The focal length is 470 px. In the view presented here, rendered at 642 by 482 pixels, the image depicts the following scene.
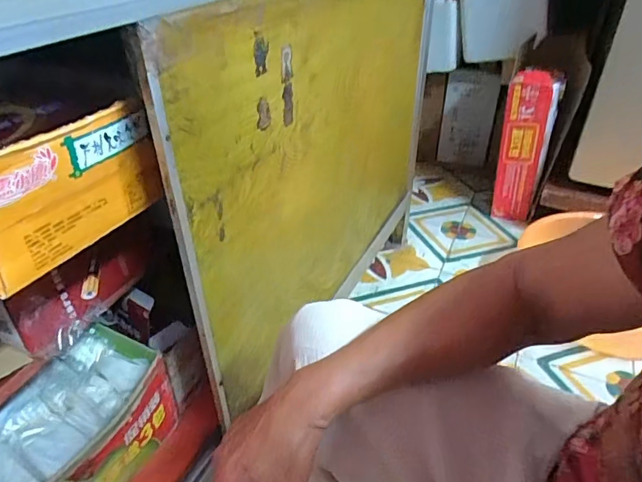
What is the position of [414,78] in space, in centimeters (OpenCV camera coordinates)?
(21.4, -37.4, 110.6)

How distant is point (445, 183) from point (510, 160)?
311mm

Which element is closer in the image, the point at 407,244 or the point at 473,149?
the point at 407,244

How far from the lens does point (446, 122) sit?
5.228 ft

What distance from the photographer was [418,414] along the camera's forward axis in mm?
379

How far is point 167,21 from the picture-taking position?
360 mm

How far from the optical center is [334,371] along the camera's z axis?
0.349 m

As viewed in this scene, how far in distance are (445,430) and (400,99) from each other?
91.1 cm

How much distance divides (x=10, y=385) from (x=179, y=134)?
1.030 ft

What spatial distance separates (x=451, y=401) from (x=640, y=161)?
3.606ft

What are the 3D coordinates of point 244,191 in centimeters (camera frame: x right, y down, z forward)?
(-8.6, -5.5, 52.6)

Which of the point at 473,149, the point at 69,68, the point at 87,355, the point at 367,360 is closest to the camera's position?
the point at 367,360

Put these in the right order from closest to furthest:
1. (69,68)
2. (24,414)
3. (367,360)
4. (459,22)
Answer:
(367,360) < (69,68) < (24,414) < (459,22)

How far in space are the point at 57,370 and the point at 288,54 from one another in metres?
0.468

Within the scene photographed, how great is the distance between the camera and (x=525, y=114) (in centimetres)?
120.6

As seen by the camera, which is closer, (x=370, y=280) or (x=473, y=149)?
(x=370, y=280)

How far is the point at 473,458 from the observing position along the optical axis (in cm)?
36.5

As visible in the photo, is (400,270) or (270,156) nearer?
(270,156)

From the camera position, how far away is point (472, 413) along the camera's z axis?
15.19 inches

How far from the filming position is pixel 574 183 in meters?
1.242

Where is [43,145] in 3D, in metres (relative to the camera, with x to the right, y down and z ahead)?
(-0.210, -0.073, 0.350)

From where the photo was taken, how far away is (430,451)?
370 mm

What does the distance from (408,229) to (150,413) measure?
35.62 inches
